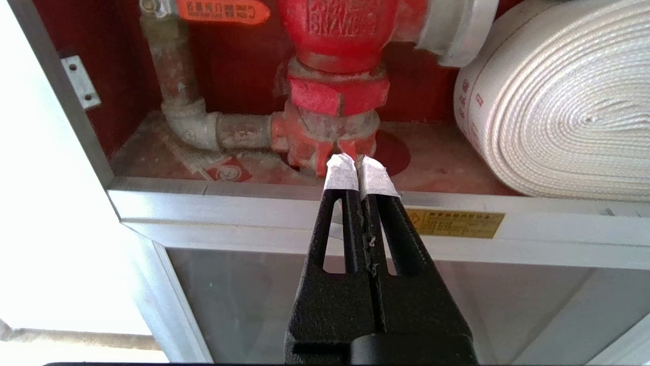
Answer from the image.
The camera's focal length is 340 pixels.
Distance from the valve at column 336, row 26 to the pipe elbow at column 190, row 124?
188 mm.
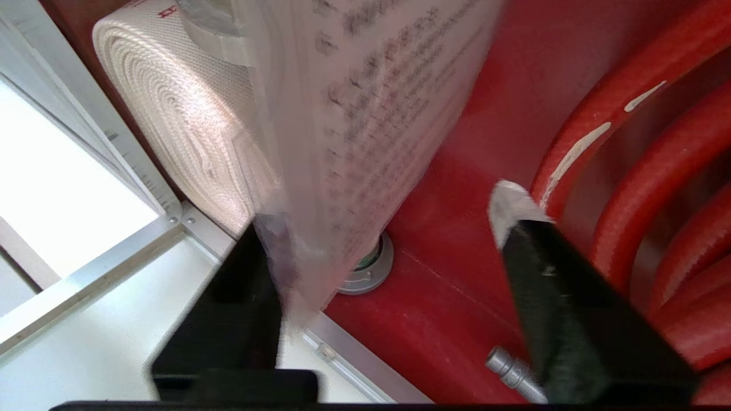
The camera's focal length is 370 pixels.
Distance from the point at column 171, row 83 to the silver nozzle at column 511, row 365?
420 mm.
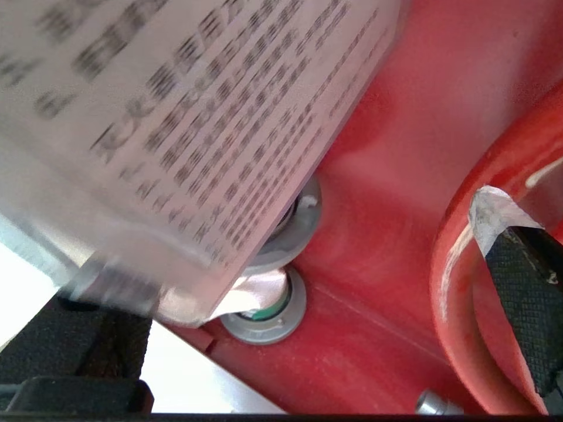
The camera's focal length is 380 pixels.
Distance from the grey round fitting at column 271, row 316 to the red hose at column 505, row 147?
353 mm.
